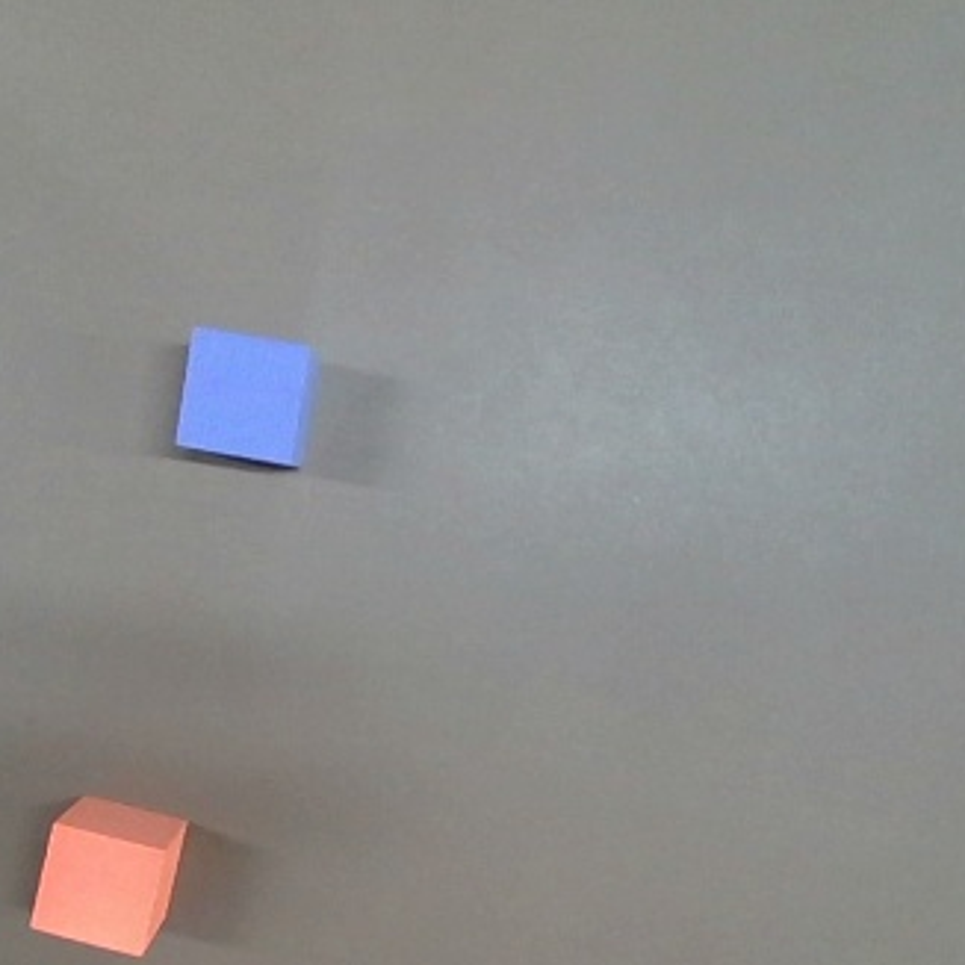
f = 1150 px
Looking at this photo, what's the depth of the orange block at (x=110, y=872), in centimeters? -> 59.9cm
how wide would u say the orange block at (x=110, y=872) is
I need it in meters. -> 0.068m
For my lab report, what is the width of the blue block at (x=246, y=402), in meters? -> 0.062m
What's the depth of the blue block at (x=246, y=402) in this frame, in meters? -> 0.568m
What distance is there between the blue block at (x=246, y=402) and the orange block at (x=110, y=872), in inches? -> 10.0in
